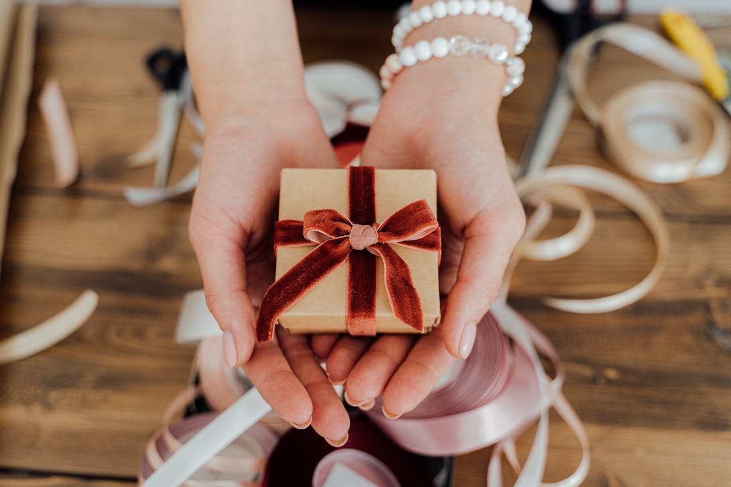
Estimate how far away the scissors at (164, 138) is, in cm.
52.0
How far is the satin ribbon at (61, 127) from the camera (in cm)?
51.9
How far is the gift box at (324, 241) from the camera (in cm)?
36.9
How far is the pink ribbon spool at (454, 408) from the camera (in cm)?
41.9
